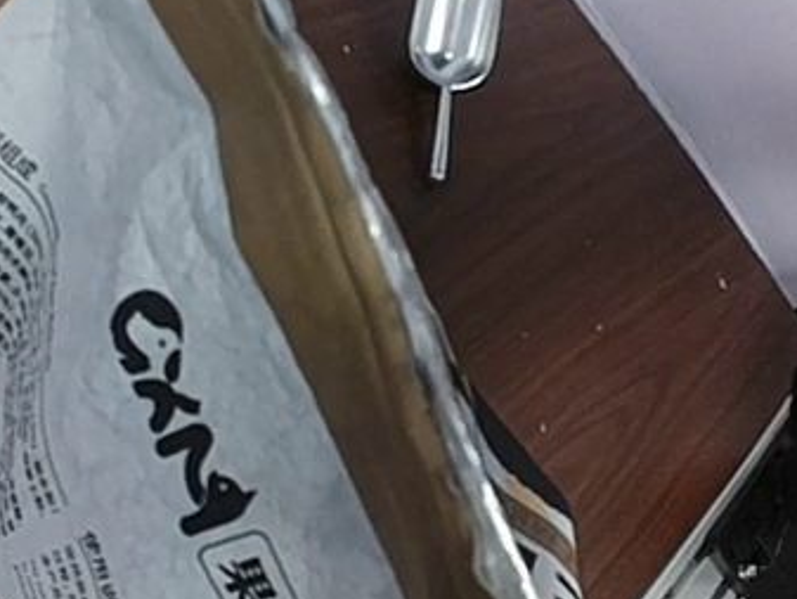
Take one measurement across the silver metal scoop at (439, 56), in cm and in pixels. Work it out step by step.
True span ≈ 5.4 cm
Edge pixels: (409, 51), (493, 65)
Span in pixels = sqrt((493 - 409)^2 + (65 - 51)^2) = 85 px
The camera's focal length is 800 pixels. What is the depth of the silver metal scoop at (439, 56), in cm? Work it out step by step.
Depth = focal length * true span / span in pixels = 800 * 5.4 / 85 = 50.8 cm
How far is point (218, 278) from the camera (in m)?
0.123
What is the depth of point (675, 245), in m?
0.594
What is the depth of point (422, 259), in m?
0.461
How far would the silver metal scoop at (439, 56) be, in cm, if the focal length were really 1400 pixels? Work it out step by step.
Depth = focal length * true span / span in pixels = 1400 * 5.4 / 85 = 88.9 cm
